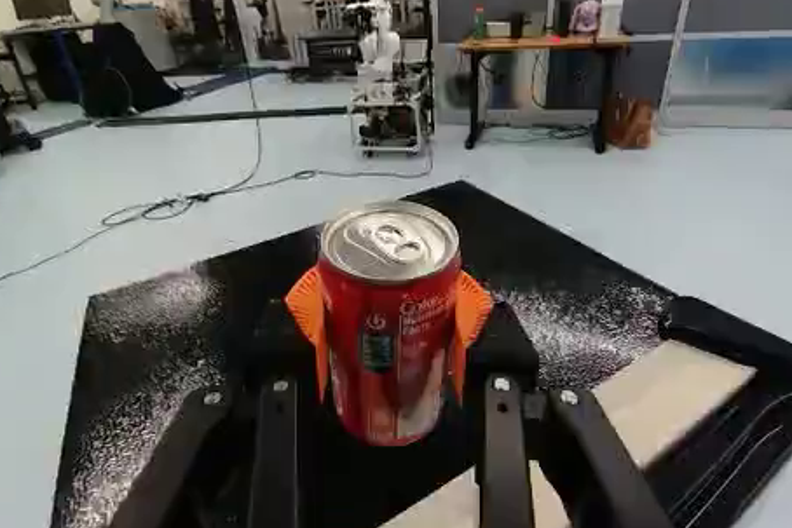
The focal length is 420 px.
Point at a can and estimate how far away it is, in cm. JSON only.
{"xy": [388, 265], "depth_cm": 15.4}
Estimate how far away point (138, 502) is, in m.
0.093
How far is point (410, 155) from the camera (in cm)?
302.5
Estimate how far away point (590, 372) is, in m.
0.303
